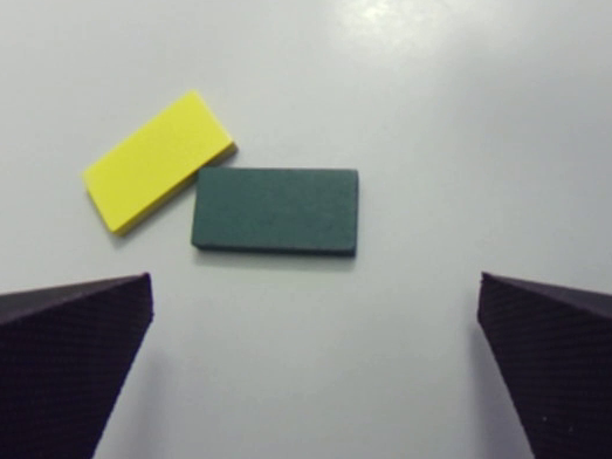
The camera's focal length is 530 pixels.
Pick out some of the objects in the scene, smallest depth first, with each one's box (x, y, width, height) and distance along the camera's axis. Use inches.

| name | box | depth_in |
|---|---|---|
| dark green block | [192, 167, 166, 88] | 5.2 |
| yellow block | [83, 91, 152, 143] | 5.5 |

